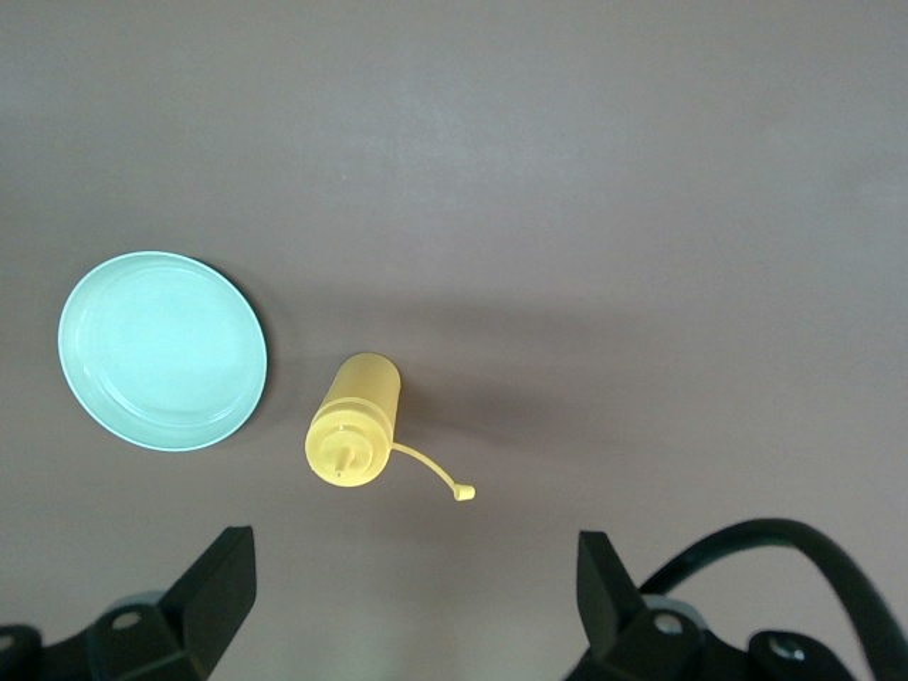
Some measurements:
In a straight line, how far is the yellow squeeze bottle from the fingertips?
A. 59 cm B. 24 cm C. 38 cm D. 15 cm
B. 24 cm
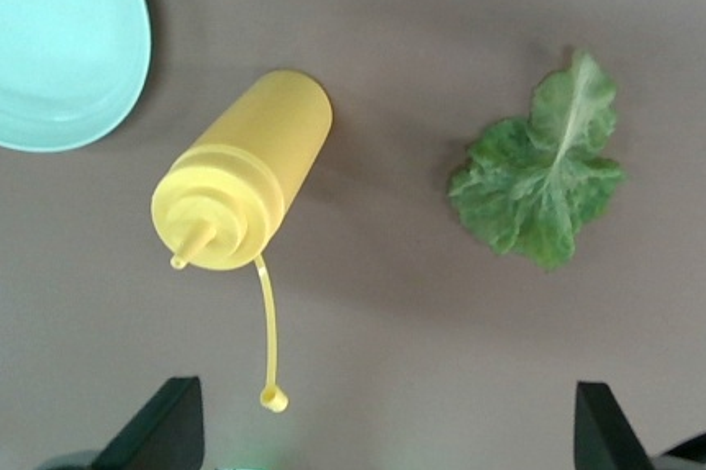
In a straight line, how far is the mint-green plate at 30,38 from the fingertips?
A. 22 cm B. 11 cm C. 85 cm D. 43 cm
D. 43 cm
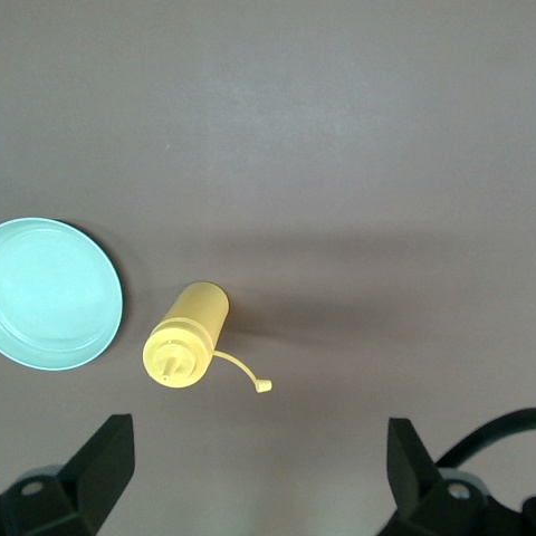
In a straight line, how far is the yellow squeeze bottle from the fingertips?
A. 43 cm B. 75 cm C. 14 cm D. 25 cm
D. 25 cm
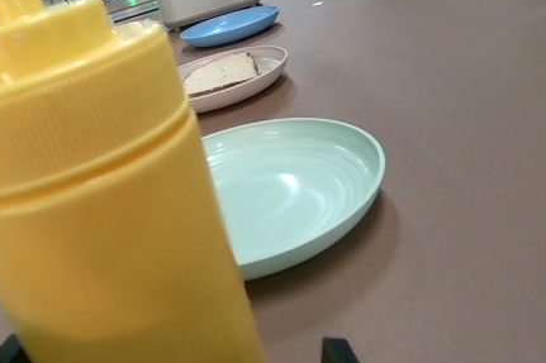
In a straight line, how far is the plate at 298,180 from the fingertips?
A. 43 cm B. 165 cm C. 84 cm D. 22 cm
D. 22 cm
